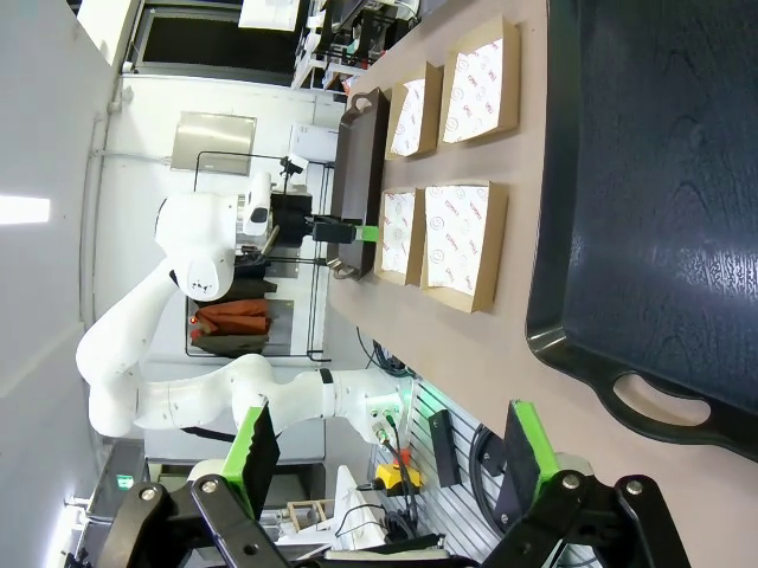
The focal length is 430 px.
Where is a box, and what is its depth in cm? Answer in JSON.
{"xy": [480, 301], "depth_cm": 46.6}
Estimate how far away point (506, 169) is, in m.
0.450
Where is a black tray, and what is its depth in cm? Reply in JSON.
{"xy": [646, 283], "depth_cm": 27.5}
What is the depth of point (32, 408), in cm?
224.7
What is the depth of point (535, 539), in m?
0.074
